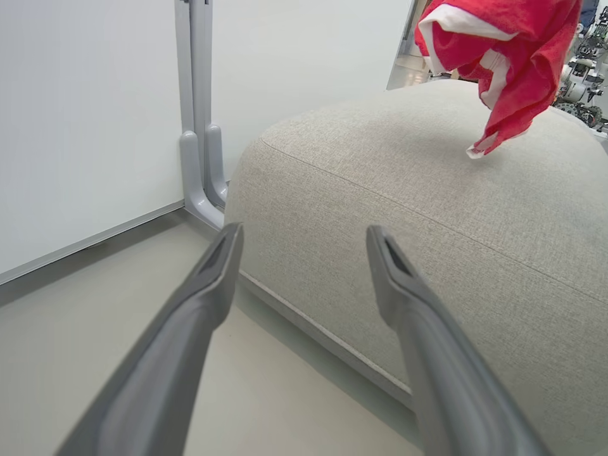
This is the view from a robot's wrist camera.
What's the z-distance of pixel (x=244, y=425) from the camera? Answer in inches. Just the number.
17.0
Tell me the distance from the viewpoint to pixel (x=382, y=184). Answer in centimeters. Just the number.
35.6
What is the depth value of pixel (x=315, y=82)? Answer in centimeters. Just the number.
90.4
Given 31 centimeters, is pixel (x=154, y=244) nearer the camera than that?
No
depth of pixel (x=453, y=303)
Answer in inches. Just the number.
12.3
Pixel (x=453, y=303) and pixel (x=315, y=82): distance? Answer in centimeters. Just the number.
78.8
